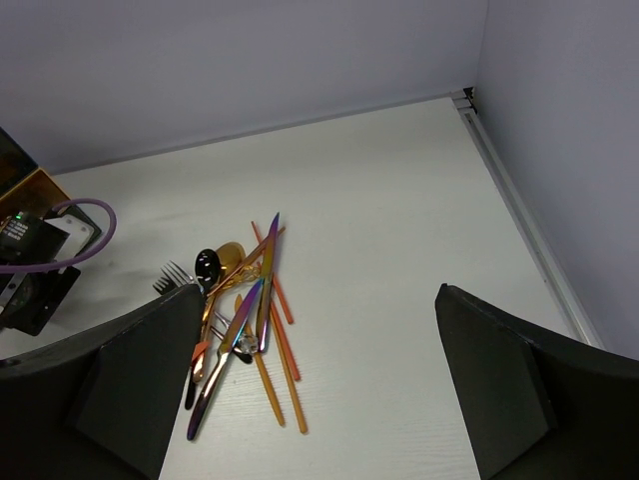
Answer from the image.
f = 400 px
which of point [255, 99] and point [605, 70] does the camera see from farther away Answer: point [255, 99]
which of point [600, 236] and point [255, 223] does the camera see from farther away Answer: point [255, 223]
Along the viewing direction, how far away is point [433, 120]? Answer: 70.7 cm
